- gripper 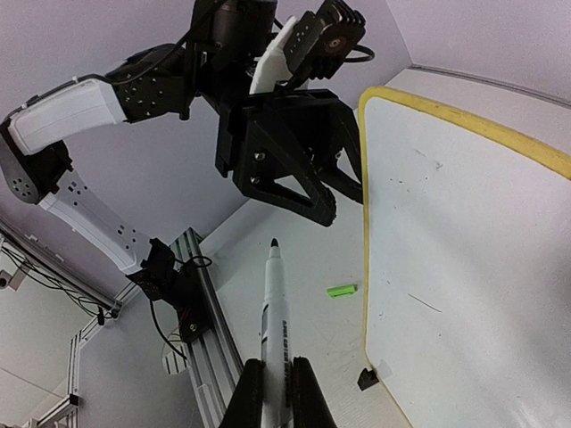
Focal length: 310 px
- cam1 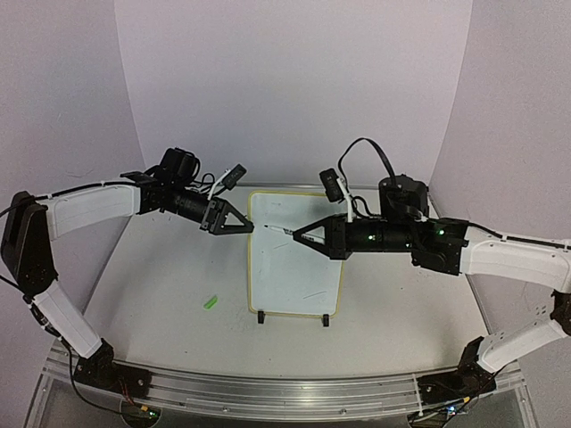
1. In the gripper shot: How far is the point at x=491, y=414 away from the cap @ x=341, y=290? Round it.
0.31 m
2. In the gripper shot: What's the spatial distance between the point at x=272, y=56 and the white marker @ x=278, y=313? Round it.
0.16 m
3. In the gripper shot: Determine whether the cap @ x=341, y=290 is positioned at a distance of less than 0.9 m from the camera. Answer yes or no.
yes
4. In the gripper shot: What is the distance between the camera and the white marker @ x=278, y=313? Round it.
0.11 m
